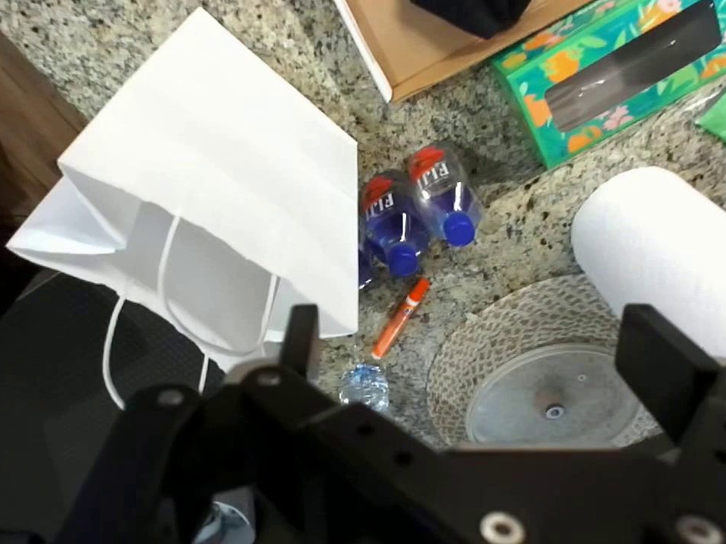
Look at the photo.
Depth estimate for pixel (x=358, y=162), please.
approximately 705 mm
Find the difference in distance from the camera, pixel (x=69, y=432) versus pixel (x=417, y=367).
approximately 1475 mm
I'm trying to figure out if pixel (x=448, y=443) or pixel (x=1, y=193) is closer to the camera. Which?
pixel (x=448, y=443)
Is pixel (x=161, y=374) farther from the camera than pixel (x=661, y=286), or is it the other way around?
pixel (x=161, y=374)
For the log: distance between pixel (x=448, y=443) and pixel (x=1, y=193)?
approximately 1514 mm
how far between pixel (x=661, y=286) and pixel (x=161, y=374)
approximately 1916 mm
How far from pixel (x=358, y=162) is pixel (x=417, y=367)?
approximately 283 mm
